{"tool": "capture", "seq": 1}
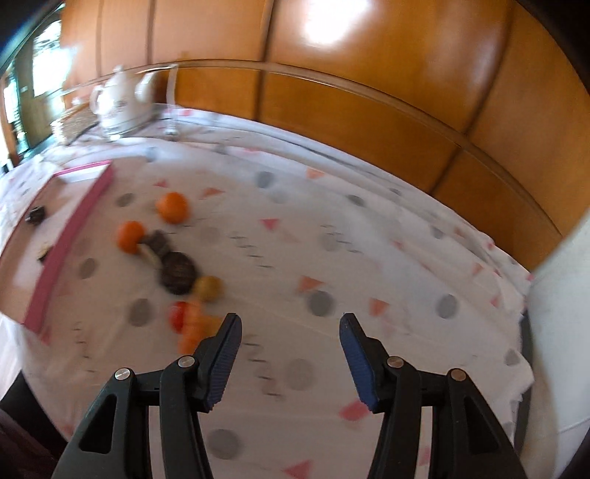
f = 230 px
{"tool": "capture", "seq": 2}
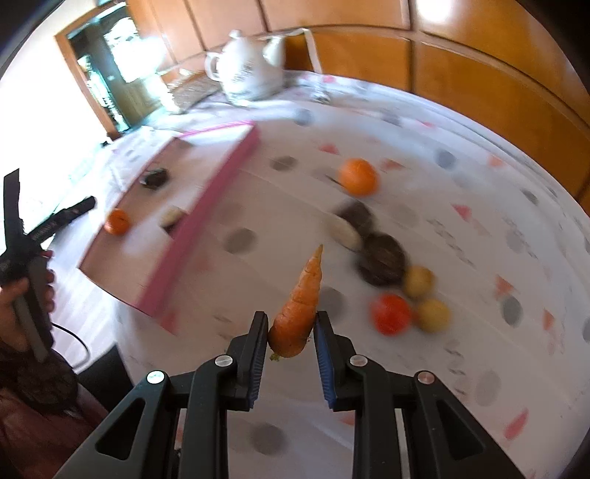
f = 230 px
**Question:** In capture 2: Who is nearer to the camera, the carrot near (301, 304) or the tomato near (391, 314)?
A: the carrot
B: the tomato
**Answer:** A

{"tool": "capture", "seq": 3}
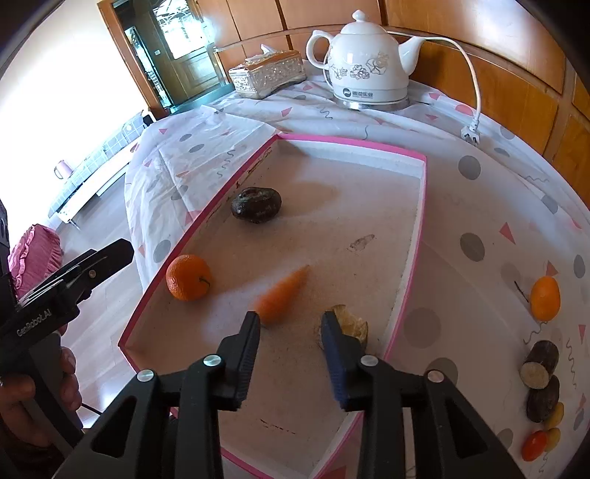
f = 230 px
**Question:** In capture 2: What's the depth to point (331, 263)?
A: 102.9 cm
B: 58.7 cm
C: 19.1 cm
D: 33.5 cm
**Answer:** C

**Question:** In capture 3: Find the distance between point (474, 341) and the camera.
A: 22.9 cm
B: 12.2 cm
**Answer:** B

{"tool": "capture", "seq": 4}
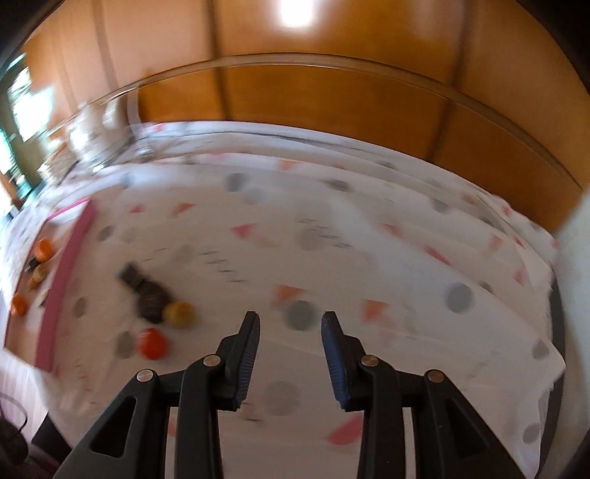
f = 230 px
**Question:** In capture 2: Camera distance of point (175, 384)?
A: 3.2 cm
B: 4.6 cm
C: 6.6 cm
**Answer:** C

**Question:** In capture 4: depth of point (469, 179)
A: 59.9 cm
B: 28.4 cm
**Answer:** B

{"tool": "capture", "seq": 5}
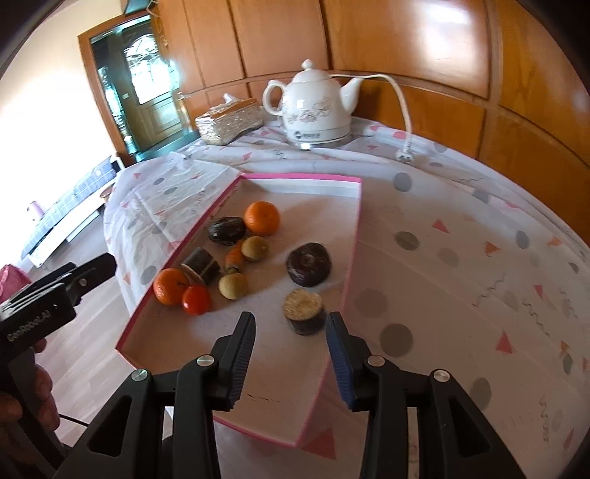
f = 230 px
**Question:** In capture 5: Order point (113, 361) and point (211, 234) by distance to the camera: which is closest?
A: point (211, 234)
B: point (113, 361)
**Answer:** A

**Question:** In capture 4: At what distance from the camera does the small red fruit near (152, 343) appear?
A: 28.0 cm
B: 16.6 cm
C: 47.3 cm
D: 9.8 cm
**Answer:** B

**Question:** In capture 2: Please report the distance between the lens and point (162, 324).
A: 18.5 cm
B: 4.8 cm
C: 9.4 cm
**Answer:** A

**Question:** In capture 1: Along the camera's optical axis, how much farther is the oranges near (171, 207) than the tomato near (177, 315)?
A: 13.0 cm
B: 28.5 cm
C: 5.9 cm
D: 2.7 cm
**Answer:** C

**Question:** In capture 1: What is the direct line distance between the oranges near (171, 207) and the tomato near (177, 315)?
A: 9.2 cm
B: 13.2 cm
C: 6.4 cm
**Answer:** B

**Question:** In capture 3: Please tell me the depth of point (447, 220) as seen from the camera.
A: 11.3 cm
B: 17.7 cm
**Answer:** B

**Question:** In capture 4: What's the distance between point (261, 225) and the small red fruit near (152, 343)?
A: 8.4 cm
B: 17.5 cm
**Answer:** B

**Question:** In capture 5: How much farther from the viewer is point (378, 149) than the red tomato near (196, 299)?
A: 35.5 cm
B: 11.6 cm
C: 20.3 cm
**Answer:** C

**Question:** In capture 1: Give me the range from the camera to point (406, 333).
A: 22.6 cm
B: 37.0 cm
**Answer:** A

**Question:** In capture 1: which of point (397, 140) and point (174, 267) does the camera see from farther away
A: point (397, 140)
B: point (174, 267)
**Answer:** A

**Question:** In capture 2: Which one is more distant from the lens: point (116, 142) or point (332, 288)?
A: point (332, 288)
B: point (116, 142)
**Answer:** B

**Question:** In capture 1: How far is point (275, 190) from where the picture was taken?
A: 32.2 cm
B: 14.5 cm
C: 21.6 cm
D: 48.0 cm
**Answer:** A

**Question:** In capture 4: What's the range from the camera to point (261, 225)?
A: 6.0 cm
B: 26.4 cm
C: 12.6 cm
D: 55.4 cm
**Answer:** B

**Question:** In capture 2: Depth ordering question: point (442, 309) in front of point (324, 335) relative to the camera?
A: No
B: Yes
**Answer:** A

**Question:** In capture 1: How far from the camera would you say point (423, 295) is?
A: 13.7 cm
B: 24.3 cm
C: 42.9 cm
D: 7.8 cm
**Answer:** B

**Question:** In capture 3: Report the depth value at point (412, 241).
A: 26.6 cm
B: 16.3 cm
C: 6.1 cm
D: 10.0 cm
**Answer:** B

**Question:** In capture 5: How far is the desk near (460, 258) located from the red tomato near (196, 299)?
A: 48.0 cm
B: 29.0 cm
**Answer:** B

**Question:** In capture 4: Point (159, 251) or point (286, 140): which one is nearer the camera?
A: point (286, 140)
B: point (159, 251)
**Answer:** B

